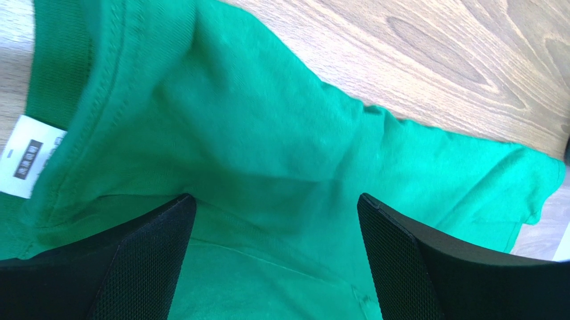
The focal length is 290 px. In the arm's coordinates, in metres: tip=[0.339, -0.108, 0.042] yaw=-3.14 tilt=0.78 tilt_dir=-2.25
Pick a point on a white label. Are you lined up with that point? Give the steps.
White label: at (36, 138)
Spot straight below the gripper: (255, 186)
Offset right in the image ≈ -0.093 m
Offset up in the image ≈ 0.038 m
Image right, in the arm's axes = (cos(yaw), sin(yaw)) = (cos(-3.14), sin(-3.14)) = (-1.000, -0.002)
Image up, in the arm's axes = (-sin(yaw), cos(yaw)) = (0.002, -1.000)
Move = offset right * image right + offset up * image up = -0.093 * (-1.000, -0.002) + 0.038 * (0.002, -1.000) = (0.093, -0.038) m
Target = tip + move = (0.339, -0.108) + (0.093, -0.038) = (0.432, -0.146) m
Length of the move = sqrt(0.093^2 + (-0.038)^2) = 0.100 m
Lined up (within 0.02 m)? 0.100 >= 0.02, so no
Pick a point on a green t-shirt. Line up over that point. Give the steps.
Green t-shirt: at (197, 114)
Spot straight below the gripper: (255, 186)
Offset right in the image ≈ -0.031 m
Offset up in the image ≈ 0.044 m
Image right, in the arm's axes = (cos(yaw), sin(yaw)) = (cos(-3.14), sin(-3.14)) = (-1.000, -0.002)
Image up, in the arm's axes = (-sin(yaw), cos(yaw)) = (0.002, -1.000)
Move = offset right * image right + offset up * image up = -0.031 * (-1.000, -0.002) + 0.044 * (0.002, -1.000) = (0.031, -0.044) m
Target = tip + move = (0.339, -0.108) + (0.031, -0.044) = (0.370, -0.152) m
Length of the move = sqrt(0.031^2 + (-0.044)^2) = 0.054 m
Lined up before moving (within 0.02 m)? 0.054 >= 0.02, so no
